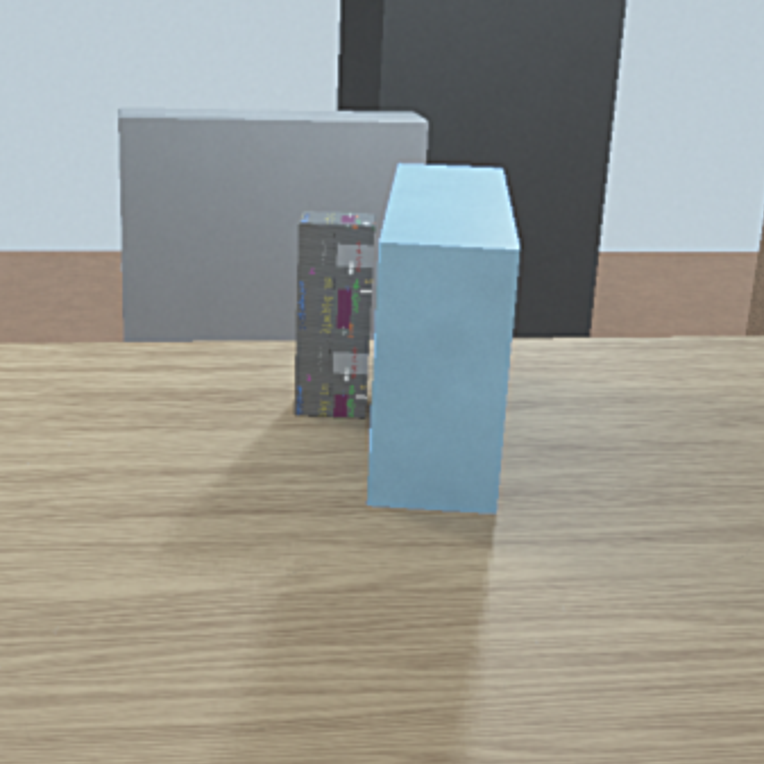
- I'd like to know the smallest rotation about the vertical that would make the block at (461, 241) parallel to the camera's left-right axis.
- 87°
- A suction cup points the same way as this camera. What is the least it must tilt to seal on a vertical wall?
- 18°
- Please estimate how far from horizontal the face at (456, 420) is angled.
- 90°
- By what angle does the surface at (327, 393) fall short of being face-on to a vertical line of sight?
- 90°
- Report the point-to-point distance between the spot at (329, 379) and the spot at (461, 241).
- 15 cm
